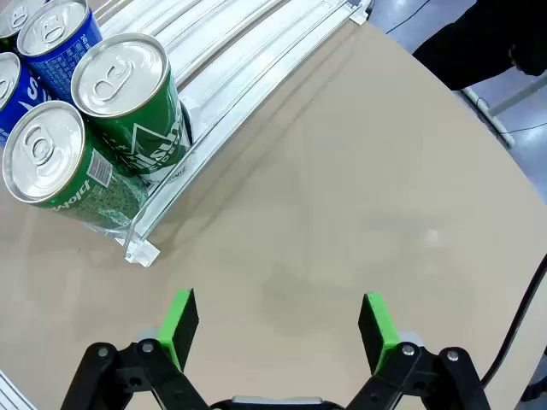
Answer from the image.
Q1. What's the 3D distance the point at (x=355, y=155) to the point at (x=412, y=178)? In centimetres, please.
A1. About 6.9 centimetres

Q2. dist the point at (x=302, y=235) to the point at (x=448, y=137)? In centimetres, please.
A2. About 21.6 centimetres

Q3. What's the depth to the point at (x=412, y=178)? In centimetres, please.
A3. About 29.8 centimetres

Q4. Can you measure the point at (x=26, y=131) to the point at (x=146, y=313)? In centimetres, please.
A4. About 18.3 centimetres

